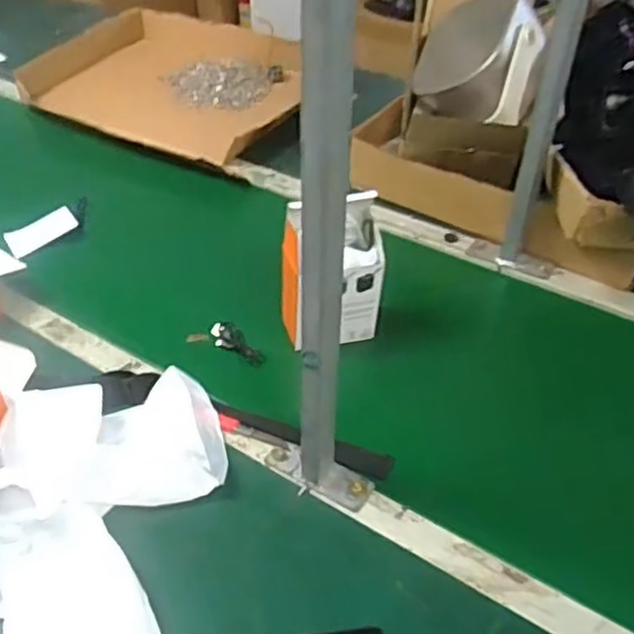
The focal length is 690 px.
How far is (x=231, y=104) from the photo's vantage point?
4.155ft

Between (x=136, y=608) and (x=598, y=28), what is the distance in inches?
36.36

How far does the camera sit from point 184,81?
131.1cm

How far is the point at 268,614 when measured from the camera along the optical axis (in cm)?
54.9

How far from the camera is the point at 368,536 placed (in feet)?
2.03

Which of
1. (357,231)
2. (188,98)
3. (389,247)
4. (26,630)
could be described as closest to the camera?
(26,630)

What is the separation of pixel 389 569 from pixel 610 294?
48.1cm

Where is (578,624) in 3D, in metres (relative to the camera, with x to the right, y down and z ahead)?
(0.214, 0.255, 0.568)

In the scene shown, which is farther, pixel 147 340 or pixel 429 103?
pixel 429 103

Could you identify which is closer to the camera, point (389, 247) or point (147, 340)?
point (147, 340)

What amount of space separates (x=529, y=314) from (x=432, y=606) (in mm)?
490

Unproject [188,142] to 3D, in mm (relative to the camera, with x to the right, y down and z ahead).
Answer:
(-207, -269, 1125)

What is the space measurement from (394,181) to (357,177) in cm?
5.4

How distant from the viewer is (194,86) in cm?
129.6

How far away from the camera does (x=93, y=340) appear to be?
0.80 meters

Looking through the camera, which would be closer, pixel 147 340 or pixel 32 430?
pixel 32 430

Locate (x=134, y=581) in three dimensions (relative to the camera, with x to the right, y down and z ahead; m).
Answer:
(-0.156, 0.226, 0.556)

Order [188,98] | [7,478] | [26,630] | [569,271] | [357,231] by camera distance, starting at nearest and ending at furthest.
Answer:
[26,630] → [7,478] → [357,231] → [569,271] → [188,98]

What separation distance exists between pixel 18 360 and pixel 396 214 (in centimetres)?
55.5

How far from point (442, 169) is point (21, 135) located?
2.299 ft

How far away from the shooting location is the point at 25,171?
3.562ft

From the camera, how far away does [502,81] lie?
36.06 inches

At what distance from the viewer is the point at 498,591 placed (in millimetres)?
587
